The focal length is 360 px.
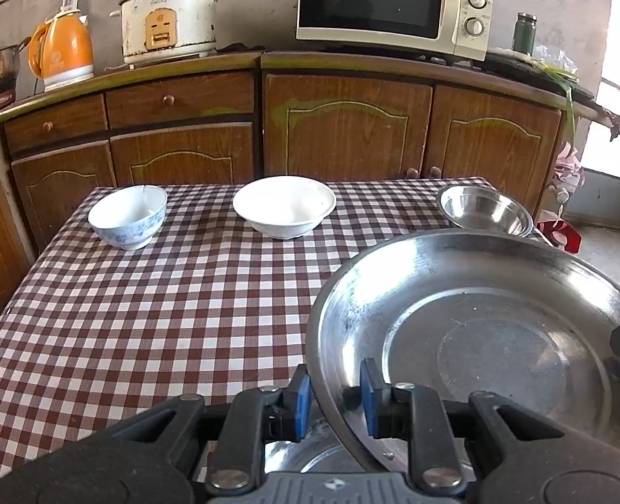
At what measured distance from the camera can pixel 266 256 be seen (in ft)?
1.650

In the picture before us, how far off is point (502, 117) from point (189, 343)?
82.8 centimetres

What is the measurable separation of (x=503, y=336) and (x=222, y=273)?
1.198 feet

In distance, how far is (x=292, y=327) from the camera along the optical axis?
15.48 inches

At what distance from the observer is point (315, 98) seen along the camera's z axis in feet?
2.429

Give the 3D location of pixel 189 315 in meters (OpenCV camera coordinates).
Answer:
(-0.143, 0.073, 0.405)

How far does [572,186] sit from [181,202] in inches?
45.98

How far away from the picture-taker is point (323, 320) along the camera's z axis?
0.538 ft

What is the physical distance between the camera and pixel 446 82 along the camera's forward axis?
0.711 meters

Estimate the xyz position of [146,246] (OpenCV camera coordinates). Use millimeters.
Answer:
(-256, -13, 523)

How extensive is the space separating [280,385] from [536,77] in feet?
2.998

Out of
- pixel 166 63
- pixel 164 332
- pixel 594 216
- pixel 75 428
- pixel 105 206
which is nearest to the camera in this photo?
pixel 75 428

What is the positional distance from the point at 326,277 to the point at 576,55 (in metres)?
1.487

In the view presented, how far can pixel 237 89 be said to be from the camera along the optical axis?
73.3 cm

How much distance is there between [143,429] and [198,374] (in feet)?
0.924

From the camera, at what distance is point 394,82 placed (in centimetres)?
71.7

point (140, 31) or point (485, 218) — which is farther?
point (140, 31)

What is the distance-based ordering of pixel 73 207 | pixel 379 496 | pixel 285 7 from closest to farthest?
pixel 379 496, pixel 73 207, pixel 285 7

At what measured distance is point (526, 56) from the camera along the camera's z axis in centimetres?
72.8

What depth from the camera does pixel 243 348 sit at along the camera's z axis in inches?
14.44

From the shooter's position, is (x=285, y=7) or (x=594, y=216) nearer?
(x=285, y=7)

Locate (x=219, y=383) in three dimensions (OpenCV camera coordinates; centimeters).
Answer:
(-9.1, 12.7, 33.0)

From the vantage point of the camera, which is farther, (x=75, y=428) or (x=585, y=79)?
(x=585, y=79)
